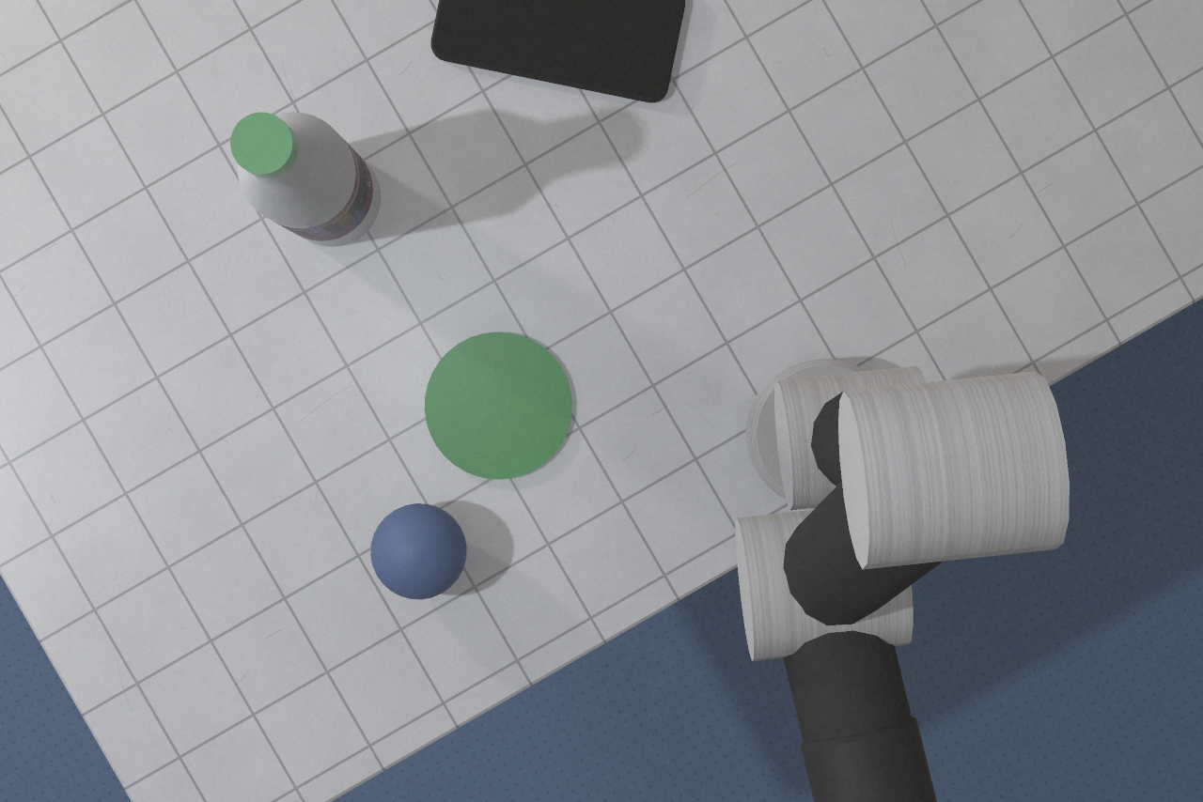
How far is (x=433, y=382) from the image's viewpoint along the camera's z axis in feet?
3.65

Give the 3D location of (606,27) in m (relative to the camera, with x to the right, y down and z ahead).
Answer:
(0.003, -0.226, 1.109)

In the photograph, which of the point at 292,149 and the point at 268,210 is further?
the point at 268,210

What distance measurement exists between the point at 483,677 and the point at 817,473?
288 mm

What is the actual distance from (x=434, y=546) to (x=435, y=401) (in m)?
0.10

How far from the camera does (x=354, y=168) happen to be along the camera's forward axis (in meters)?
1.00

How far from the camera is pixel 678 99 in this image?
43.96 inches

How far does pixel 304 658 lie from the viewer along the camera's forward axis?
1.12 meters

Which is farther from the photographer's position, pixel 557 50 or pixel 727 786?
pixel 727 786

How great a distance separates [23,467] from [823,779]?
54.3 cm

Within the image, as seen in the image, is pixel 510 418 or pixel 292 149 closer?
pixel 292 149

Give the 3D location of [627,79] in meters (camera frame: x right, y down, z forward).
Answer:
(0.016, -0.194, 1.108)

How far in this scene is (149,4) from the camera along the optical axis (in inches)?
43.97

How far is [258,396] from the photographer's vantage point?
3.662ft

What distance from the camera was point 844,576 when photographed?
2.554 feet

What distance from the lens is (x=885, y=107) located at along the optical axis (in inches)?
43.96

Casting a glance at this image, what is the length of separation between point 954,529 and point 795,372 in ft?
1.35

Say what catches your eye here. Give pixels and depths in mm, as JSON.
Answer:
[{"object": "ball", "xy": [418, 551], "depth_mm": 1059}]
